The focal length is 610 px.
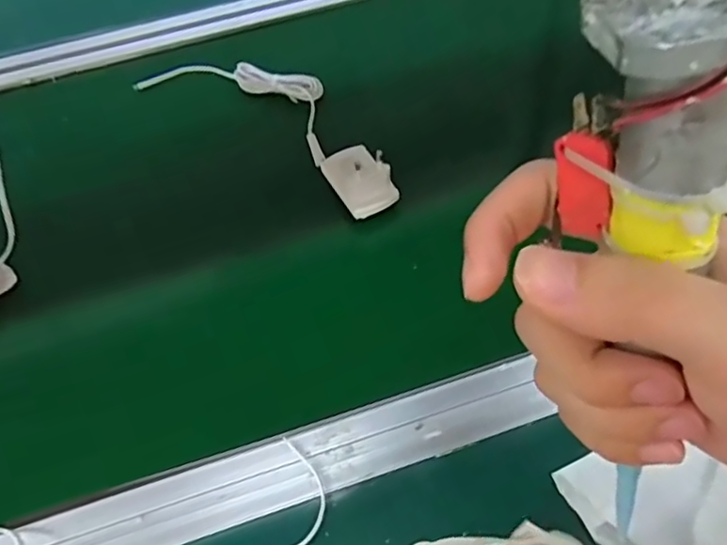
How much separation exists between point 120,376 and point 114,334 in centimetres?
3.4

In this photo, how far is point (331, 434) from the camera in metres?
0.377

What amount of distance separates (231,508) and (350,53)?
1.277ft

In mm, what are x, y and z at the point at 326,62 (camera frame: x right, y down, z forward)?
(-32, -190, 558)

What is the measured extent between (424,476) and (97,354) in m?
0.261

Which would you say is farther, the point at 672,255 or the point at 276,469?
the point at 276,469

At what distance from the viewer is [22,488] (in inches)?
15.74

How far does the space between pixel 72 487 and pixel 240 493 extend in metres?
0.127

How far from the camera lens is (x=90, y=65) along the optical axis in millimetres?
599

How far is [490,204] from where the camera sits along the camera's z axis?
0.182 m

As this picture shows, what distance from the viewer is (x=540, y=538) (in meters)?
0.323

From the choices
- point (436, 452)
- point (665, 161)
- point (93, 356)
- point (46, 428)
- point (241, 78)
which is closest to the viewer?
point (665, 161)

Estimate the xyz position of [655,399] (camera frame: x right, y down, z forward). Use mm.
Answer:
(81, 36, 166)

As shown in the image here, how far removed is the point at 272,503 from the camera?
36.2 centimetres

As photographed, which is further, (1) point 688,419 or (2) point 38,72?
(2) point 38,72

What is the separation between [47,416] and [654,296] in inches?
16.46

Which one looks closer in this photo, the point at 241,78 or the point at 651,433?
the point at 651,433

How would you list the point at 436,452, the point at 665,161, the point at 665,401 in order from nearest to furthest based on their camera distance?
the point at 665,161
the point at 665,401
the point at 436,452

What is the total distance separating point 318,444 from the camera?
375 mm

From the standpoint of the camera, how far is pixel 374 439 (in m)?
0.379

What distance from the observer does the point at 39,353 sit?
45.2 cm

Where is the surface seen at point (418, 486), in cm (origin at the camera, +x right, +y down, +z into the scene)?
(3.6, 13.6, 38.8)

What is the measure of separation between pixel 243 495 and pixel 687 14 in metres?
0.343
